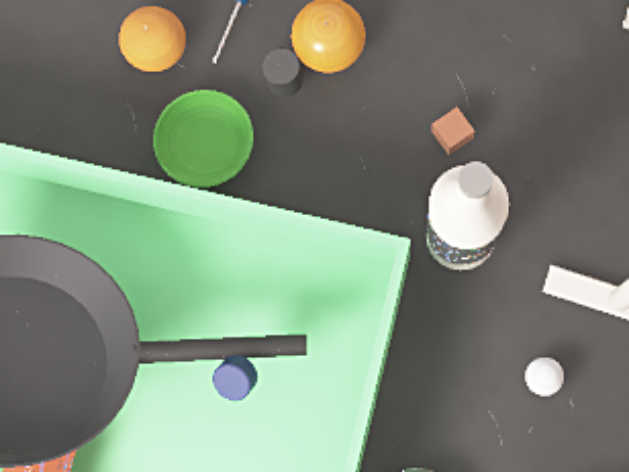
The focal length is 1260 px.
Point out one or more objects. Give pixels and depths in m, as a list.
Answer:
- bottle [466,215]: 1.154 m
- bowl [203,137]: 1.415 m
- ball [544,376]: 1.311 m

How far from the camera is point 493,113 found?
1.401 metres

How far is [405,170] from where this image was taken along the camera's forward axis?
1.397 metres

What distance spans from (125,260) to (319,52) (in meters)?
0.312

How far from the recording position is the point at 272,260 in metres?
1.388

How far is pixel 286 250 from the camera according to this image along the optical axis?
138.9cm

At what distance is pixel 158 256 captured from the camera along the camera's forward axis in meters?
1.398

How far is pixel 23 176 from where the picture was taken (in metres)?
1.423

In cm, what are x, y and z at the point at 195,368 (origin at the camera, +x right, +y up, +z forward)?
(-12.7, -14.1, 137.4)

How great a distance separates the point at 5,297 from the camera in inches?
51.27

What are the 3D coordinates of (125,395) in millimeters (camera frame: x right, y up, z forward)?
(-181, -153, 1243)

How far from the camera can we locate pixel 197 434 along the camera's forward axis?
53.66 inches
